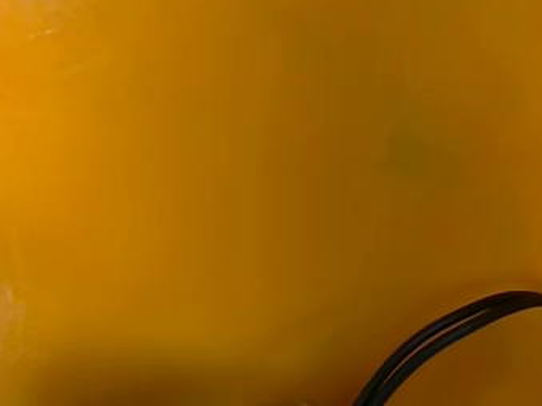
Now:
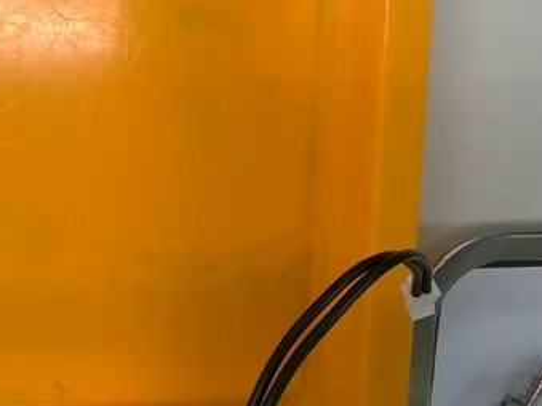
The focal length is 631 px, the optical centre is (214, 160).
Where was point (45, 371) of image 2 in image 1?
out of view
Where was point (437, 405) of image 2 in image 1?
out of view
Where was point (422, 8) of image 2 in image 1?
out of view
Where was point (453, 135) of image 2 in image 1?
out of view
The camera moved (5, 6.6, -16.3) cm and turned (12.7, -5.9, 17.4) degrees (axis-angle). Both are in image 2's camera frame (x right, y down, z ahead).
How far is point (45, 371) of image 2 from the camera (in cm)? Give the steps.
Match in image 1: out of view, so can't triangulate
Estimated depth ≈ 27.2 cm
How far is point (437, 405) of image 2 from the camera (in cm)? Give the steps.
Match in image 1: out of view, so can't triangulate
Estimated depth ≈ 28.7 cm
